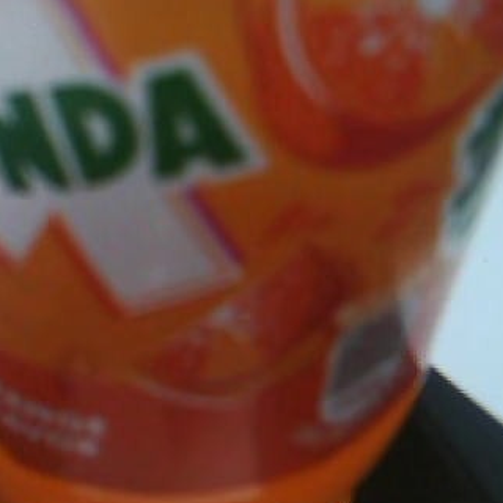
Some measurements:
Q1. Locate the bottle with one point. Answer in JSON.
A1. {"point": [164, 489]}

